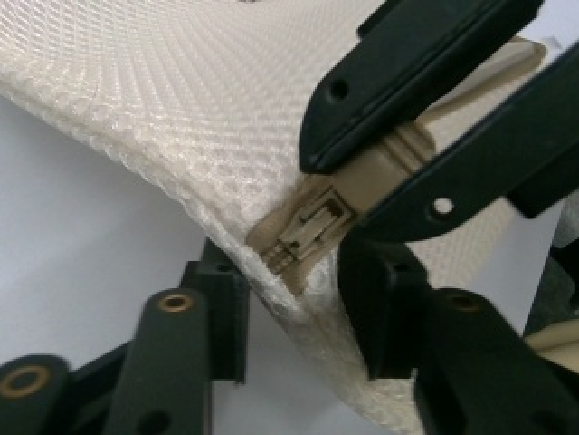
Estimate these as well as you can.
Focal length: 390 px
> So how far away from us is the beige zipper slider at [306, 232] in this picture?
2.7 inches.
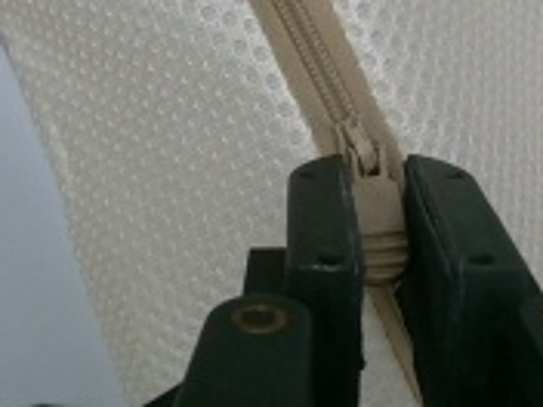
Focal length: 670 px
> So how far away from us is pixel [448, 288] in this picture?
3.0 inches.
